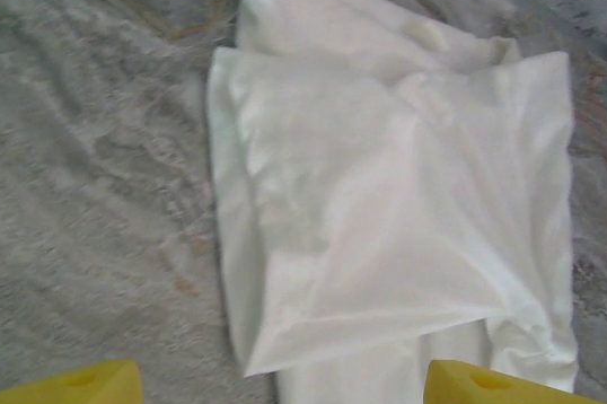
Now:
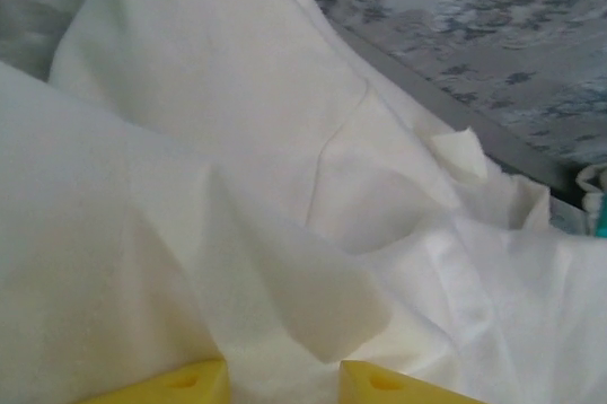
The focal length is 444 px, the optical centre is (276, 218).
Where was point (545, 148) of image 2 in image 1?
[591, 30]
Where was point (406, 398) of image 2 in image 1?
on the gripper
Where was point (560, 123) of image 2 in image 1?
[592, 2]
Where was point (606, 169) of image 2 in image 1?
out of view
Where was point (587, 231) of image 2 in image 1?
out of view
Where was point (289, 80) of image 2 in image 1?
out of view
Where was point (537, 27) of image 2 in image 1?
out of view
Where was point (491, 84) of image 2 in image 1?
out of view
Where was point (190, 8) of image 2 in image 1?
out of view
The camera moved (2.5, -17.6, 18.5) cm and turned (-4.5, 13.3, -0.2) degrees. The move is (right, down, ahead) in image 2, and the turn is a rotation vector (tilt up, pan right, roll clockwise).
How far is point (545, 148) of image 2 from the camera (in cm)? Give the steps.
Same point in image 1: (591, 30)
Lens distortion: small
Corrected for the turn = (591, 30) rotated by (4.5, -13.3, 0.2) degrees = (464, 15)
Disparity in y = 15 - 148 = -133 px
Pixels from centre = 15 - 218 = -203 px
Depth = (focal length * move down - pixels from centre * move ahead) / disparity = (444 * (-17.6) - (-203) * 18.5) / (-133) = (-7814.4 - (-3755.5)) / (-133) = -4058.9 / (-133) = 30.5 cm
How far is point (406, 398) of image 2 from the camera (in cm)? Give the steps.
Same point in image 1: it moves with the camera, so can't triangulate
Depth ~ 7.2 cm
